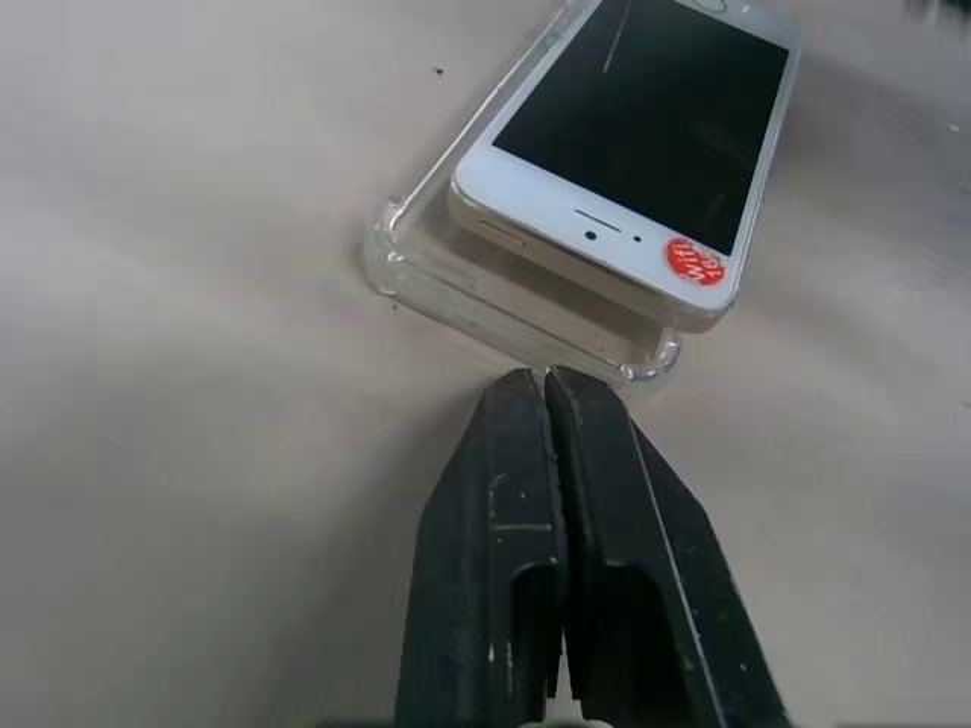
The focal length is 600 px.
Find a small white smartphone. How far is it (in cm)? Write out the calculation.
Position in the image: (618, 170)
Edge pixels: (527, 79), (762, 189)
Size in pixels = sqrt((762 - 527)^2 + (189 - 79)^2) = 259 px
Physical size ≈ 5.5 cm
Distance = focal length * physical size / size in pixels = 600 * 5.5 / 259 = 12.7 cm
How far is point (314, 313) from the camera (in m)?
0.10
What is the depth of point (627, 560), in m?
0.06
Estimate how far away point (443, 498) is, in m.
0.07
